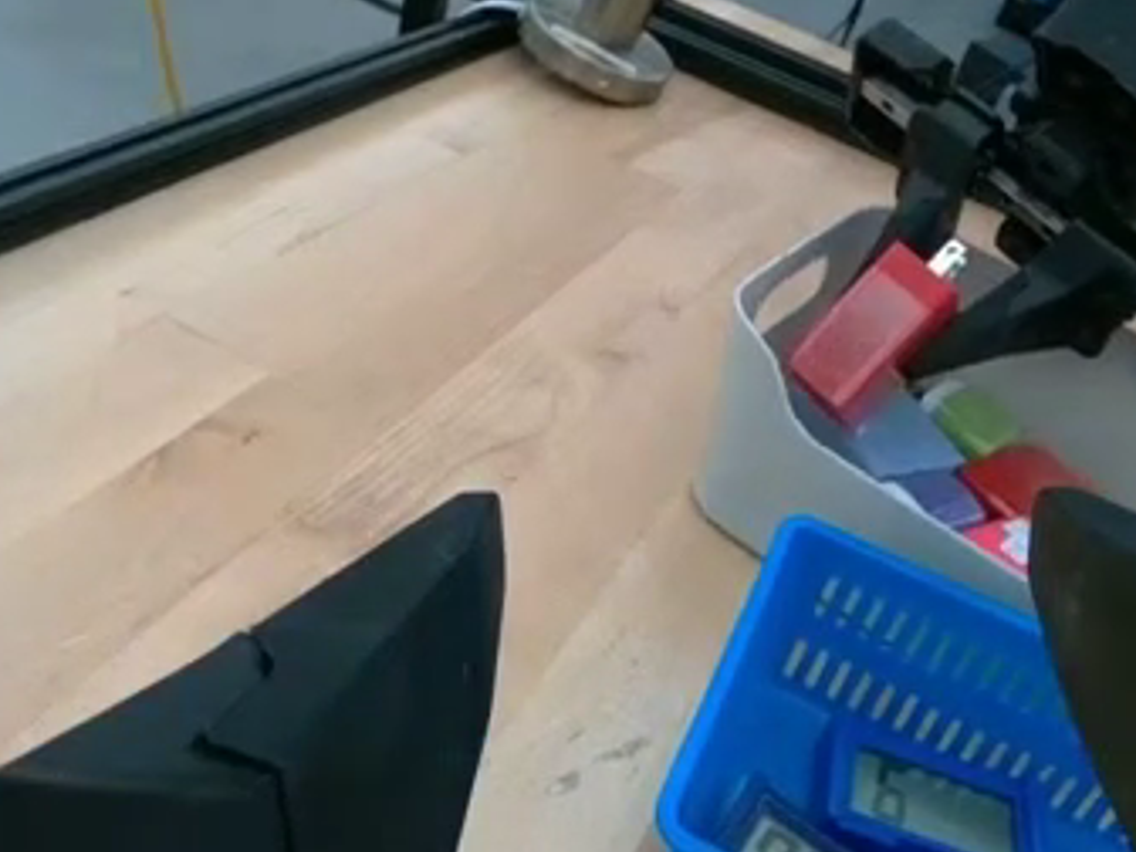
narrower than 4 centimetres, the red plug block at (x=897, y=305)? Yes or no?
yes
